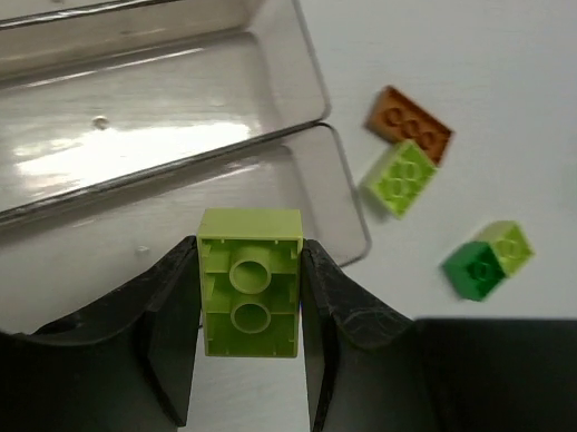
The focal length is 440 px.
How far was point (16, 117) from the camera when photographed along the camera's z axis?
0.761 ft

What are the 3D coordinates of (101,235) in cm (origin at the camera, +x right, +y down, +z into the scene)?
(-10.8, 1.1, 24.8)

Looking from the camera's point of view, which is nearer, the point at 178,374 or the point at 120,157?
the point at 178,374

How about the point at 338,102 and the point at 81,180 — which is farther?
the point at 338,102

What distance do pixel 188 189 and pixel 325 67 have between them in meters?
0.130

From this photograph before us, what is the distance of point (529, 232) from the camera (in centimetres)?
37.3

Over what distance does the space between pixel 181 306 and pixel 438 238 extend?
10.75 inches

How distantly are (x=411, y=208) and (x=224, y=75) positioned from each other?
0.166 meters

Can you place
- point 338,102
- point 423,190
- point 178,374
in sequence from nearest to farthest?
1. point 178,374
2. point 338,102
3. point 423,190

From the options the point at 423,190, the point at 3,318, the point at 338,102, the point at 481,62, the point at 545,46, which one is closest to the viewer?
the point at 3,318

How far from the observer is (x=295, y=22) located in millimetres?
296

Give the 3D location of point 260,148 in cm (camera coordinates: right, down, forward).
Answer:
(-1.9, -4.4, 28.5)

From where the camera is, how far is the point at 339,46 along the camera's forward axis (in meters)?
0.310

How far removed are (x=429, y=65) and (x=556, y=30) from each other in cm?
14.9

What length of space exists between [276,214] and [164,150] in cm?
14.5

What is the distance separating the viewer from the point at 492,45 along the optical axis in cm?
36.4

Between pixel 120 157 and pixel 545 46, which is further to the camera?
pixel 545 46

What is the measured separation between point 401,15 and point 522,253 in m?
0.205

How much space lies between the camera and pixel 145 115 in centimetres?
25.8

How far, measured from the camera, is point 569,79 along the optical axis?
397 mm

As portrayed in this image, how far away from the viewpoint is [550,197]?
0.384 metres

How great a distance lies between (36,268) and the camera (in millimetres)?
235

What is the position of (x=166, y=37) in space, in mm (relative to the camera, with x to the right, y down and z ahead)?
(-74, -109, 259)
